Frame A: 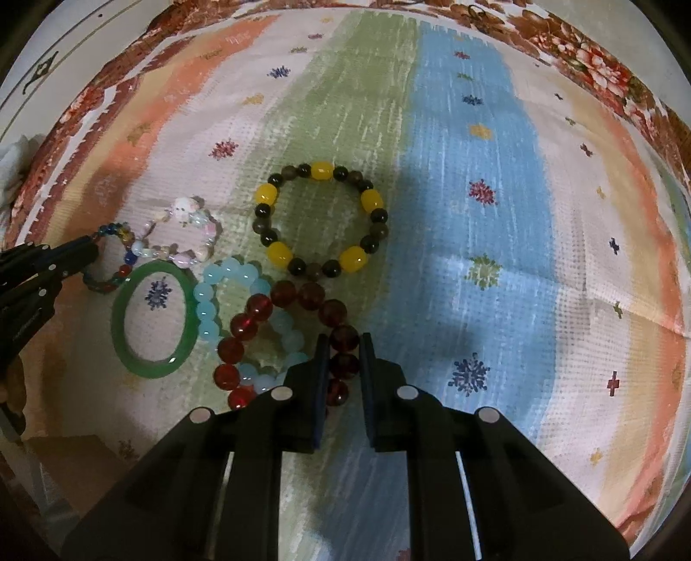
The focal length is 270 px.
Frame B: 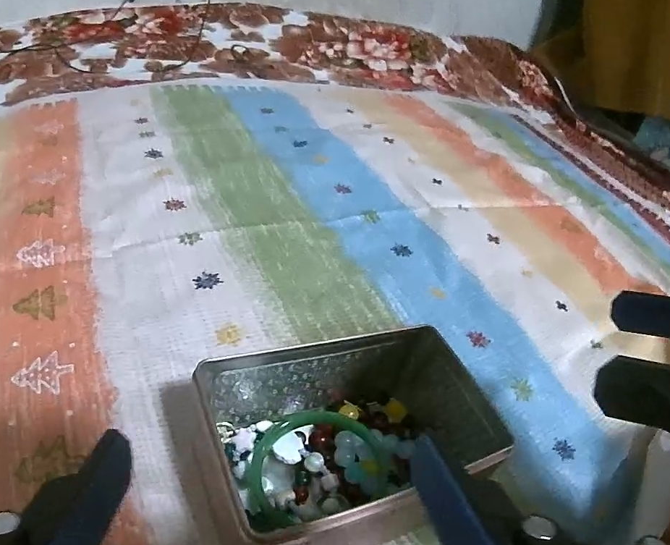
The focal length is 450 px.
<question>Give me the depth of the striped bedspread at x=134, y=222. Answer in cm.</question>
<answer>38.0 cm</answer>
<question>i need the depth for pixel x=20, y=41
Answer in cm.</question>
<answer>71.3 cm</answer>
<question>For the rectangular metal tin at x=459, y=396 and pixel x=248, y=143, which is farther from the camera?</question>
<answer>pixel x=248, y=143</answer>
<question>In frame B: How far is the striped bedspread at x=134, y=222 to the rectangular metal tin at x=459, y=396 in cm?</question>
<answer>31.4 cm</answer>
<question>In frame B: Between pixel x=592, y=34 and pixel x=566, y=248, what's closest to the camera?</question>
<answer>pixel x=566, y=248</answer>
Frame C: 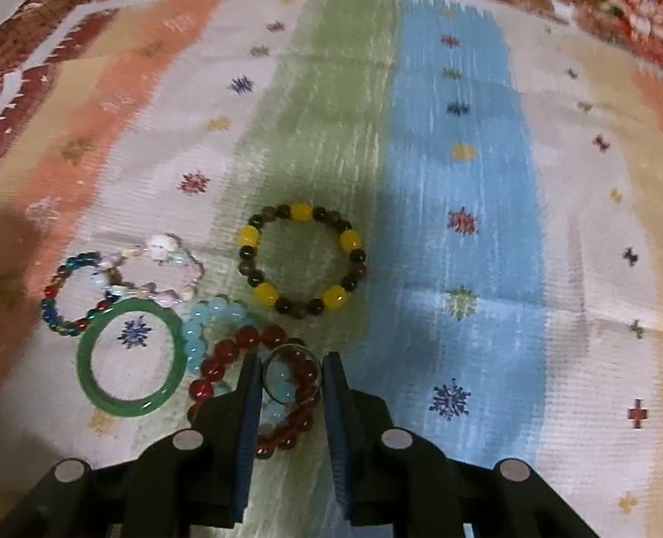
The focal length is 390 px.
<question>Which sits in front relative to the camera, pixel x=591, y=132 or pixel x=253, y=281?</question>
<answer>pixel x=253, y=281</answer>
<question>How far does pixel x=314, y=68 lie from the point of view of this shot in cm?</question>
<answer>32.8 cm</answer>
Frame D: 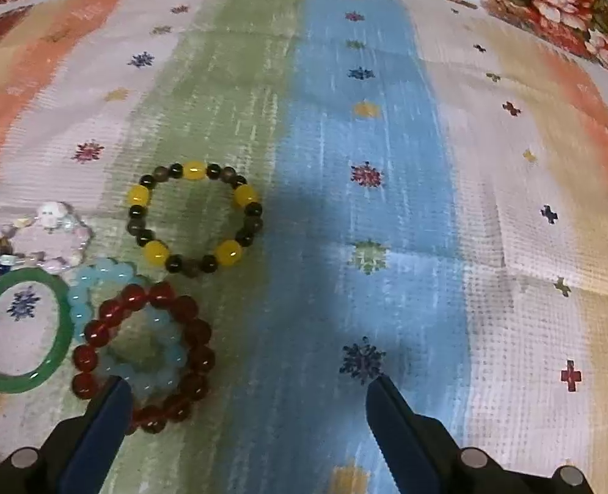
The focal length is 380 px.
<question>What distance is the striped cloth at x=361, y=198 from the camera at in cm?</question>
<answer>22.7 cm</answer>
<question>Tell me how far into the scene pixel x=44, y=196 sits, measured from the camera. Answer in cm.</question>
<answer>20.9 cm</answer>
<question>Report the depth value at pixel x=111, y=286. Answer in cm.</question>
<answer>18.2 cm</answer>
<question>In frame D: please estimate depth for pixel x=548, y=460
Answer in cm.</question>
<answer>15.6 cm</answer>
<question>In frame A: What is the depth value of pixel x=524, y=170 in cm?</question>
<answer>16.1 cm</answer>
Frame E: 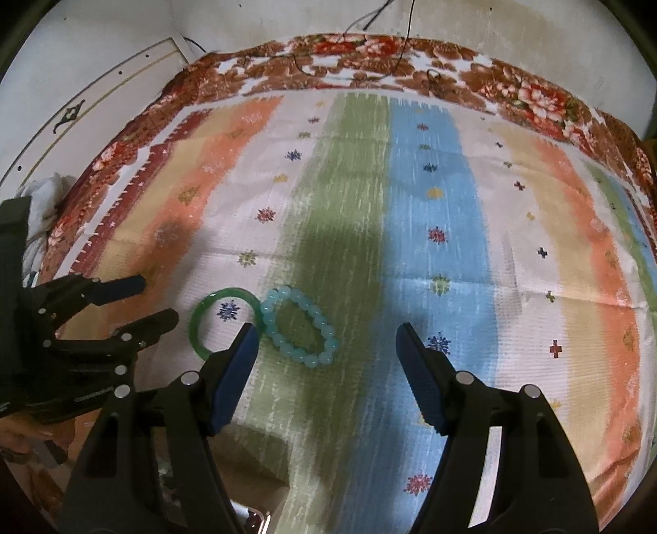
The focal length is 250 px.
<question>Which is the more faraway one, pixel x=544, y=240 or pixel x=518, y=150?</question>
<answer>pixel x=518, y=150</answer>
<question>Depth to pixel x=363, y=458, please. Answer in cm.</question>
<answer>15.1 cm</answer>
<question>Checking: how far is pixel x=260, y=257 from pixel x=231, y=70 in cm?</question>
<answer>74.1 cm</answer>
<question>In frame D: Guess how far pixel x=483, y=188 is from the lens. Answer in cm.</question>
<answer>24.3 cm</answer>
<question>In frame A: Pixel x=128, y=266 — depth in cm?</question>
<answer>14.5 cm</answer>
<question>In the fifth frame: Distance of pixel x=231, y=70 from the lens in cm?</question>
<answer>58.3 cm</answer>
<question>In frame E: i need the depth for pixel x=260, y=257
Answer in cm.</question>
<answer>25.2 cm</answer>
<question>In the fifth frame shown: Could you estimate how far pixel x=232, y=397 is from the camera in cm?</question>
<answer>8.0 cm</answer>
